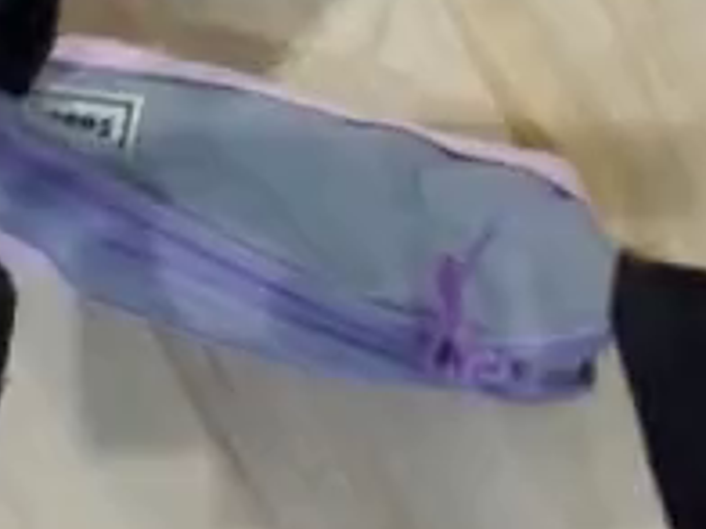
the depth at the spot at 516,192? Tell me briefly.
=> Maybe 37.4 cm.
the depth at the spot at 520,80? Tell me briefly.
=> Maybe 43.6 cm.
the depth at the spot at 423,361? Tell me briefly.
=> Maybe 34.8 cm.
the depth at the spot at 235,127? Tell me briefly.
=> Maybe 37.0 cm.
the depth at the spot at 488,484? Tell me briefly.
=> Maybe 45.6 cm.
the depth at the spot at 214,127? Tell me briefly.
=> Maybe 37.0 cm.
What is the depth value of the spot at 163,458? Tell me briefly.
=> It's 44.5 cm away.
Now find how far the spot at 423,361 is from the spot at 235,127. Tell me briefly.
=> I'd say 8.5 cm.
